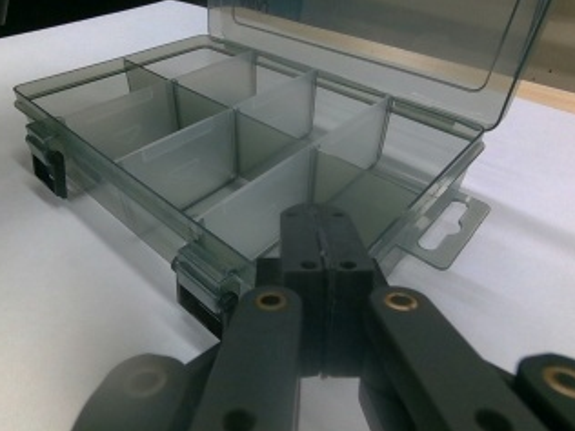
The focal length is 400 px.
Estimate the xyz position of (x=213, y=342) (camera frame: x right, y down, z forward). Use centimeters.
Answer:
(-2.6, 4.5, 13.9)

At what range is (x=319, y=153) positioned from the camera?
0.16 meters

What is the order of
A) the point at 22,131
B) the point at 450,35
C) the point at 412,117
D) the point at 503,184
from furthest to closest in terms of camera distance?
the point at 22,131 > the point at 503,184 > the point at 412,117 > the point at 450,35

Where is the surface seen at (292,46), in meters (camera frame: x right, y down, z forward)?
(0.002, -0.096, 0.223)

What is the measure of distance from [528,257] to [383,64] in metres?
0.11

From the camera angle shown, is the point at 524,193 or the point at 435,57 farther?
the point at 524,193

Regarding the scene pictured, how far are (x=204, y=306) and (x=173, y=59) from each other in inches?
6.70

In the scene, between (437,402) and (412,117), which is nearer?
(437,402)

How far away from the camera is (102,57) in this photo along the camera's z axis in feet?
1.14

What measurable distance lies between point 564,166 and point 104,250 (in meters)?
0.25

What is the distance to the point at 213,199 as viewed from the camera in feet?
0.65

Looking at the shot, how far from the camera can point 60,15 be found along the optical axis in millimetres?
703

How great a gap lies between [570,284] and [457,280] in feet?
0.15

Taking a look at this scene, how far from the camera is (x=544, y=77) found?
1219 mm

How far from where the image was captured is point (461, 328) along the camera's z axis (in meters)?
0.15

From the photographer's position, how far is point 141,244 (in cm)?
17.3

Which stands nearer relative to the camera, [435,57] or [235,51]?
[435,57]

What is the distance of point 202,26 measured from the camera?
41.8 centimetres

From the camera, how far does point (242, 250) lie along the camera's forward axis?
14.9cm

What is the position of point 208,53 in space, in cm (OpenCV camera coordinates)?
(-5.0, -10.2, 24.6)

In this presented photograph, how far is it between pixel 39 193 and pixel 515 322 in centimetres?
22.4

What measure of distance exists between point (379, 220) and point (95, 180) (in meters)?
0.12

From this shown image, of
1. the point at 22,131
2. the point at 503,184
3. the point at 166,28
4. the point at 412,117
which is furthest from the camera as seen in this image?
the point at 166,28
